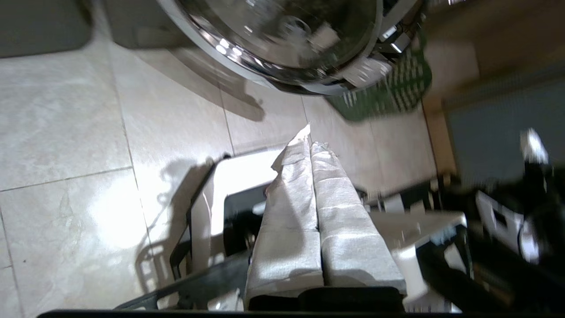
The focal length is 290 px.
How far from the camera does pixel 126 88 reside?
0.968 meters

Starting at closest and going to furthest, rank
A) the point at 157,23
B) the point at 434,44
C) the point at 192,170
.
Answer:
the point at 157,23 < the point at 192,170 < the point at 434,44

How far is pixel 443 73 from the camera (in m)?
1.712

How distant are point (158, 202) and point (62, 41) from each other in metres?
0.533

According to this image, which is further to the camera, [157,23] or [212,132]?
[212,132]

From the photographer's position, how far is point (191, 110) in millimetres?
1047

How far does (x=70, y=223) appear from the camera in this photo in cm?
85.1

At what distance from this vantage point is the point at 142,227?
92.7 cm

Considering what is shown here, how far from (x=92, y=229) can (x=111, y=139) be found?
0.953 feet

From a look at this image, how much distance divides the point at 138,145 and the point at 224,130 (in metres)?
0.298

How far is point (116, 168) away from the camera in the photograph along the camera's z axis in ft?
3.021

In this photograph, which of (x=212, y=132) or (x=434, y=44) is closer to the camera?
(x=212, y=132)

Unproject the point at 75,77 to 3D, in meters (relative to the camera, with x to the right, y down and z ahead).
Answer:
(-0.676, -0.270, 0.912)

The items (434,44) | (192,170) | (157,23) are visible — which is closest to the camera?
(157,23)

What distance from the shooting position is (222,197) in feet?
2.535

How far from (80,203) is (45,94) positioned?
35.5cm

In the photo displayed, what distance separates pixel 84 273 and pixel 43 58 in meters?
0.631

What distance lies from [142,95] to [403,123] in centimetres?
120.6

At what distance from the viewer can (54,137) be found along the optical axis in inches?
34.15

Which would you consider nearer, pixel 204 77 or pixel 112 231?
pixel 112 231

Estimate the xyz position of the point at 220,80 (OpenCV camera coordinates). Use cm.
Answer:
(-24.9, -31.7, 111.4)

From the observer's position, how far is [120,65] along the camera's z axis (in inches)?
38.10

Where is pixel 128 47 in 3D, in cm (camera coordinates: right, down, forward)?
(-47.9, -35.1, 86.8)
